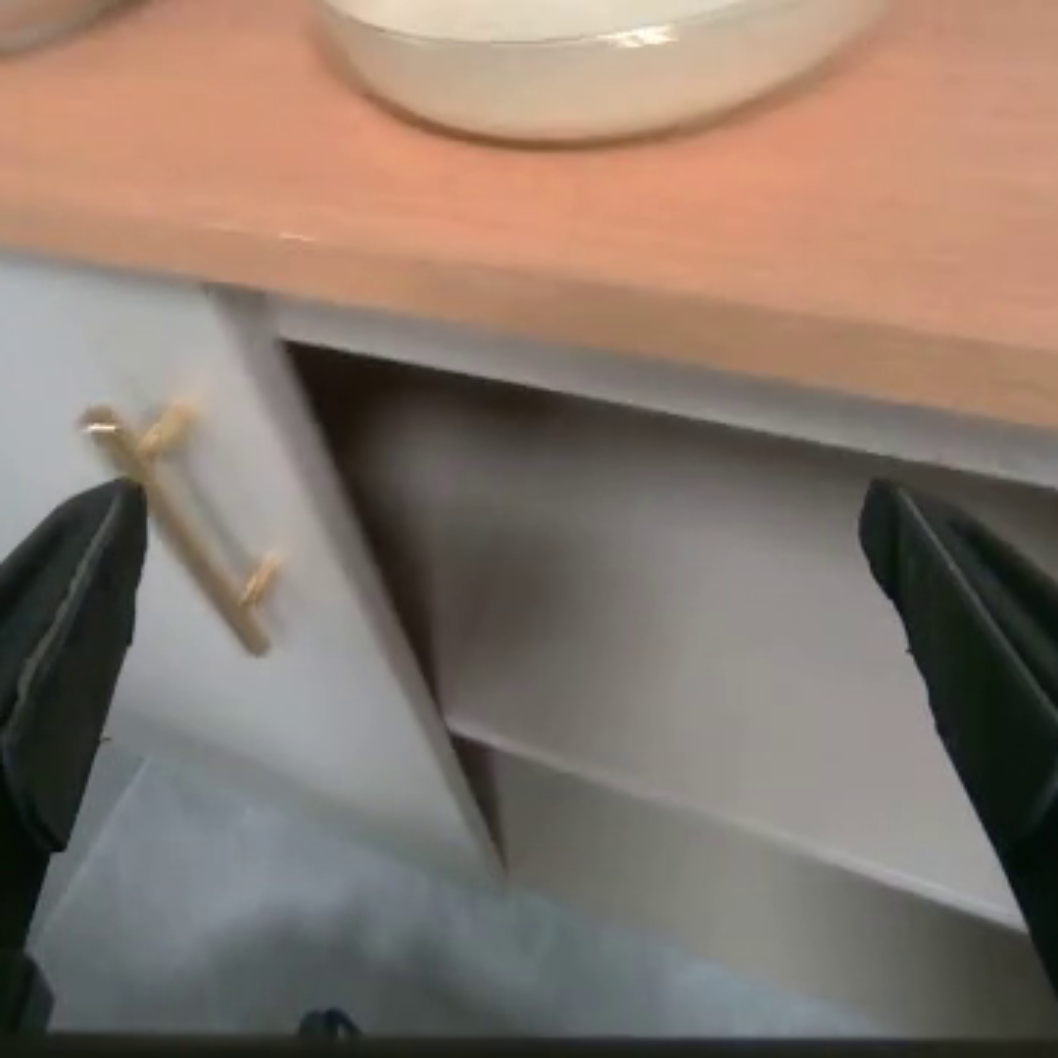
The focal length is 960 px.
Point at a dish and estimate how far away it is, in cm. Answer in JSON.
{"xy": [592, 54], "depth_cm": 17.6}
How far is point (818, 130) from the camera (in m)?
0.188
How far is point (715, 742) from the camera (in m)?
0.509
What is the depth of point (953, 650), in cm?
10.0
